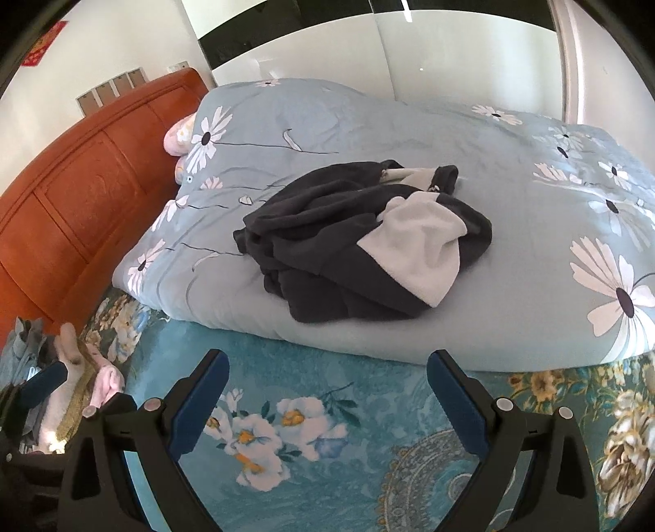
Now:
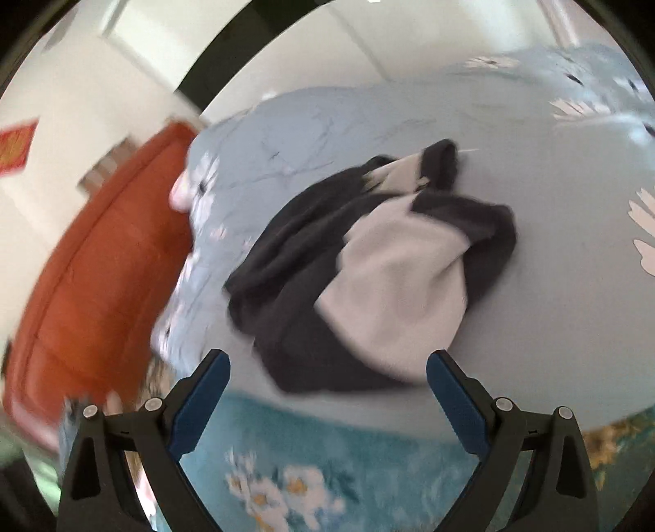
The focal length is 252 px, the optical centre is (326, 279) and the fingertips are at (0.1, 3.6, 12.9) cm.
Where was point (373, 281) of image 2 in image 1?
[412, 235]
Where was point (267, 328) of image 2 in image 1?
[307, 256]
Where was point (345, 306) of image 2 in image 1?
[384, 248]
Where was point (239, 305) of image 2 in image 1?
[266, 239]
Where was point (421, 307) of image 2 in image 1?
[435, 261]
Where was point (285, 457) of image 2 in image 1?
[280, 390]
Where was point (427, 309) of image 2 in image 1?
[438, 264]
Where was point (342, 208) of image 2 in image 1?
[372, 188]
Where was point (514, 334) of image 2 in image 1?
[486, 296]
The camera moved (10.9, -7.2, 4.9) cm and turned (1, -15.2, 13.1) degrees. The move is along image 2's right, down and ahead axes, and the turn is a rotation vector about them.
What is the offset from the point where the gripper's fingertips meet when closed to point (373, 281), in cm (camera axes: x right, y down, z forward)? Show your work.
Match in image 1: (412, 235)
Lens distortion: small
With the camera's turn undone = (412, 235) rotated by (-1, 15.2, -13.1) degrees = (481, 205)
Parallax in x = 481 − 373 = 108 px
Pixels from centre = 481 − 326 = 155 px
Depth = (focal length × move right − pixels from centre × move ahead) ÷ parallax = (252 × 10.9 − 155 × 4.9) ÷ 108 = (2746.8 − 759.5) ÷ 108 = 1987.3 ÷ 108 = 18.4 cm
Right of the camera = (x − centre x) × depth ÷ focal length = (373 − 326) × 18.4 ÷ 252 = 3.4 cm
Down from the camera = (y − centre y) × depth ÷ focal length = (281 − 279) × 18.4 ÷ 252 = 0.1 cm
From the fingertips = (right, down, depth) − fingertips = (3.4, 0.1, 18.4) − (0.1, 3.6, 12.9) = (3.3, -3.5, 5.5) cm
Between the fingers? no
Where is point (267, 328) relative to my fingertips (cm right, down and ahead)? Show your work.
Match in image 1: (307, 256)
Lens distortion: small
With the camera's turn undone = (307, 256) rotated by (-1, 15.2, -13.1) degrees = (370, 257)
Parallax in x = 370 − 267 = 103 px
Pixels from centre = 370 − 326 = 44 px
Depth = (focal length × move right − pixels from centre × move ahead) ÷ parallax = (252 × 10.9 − 44 × 4.9) ÷ 103 = (2746.8 − 215.6) ÷ 103 = 2531.2 ÷ 103 = 24.6 cm
Right of the camera ≈ -6.0 cm
Down from the camera ≈ 4.9 cm
From the fingertips = (right, down, depth) − fingertips = (-6.0, 4.9, 24.6) − (0.1, 3.6, 12.9) = (-6.1, 1.3, 11.7) cm
Between the fingers? no
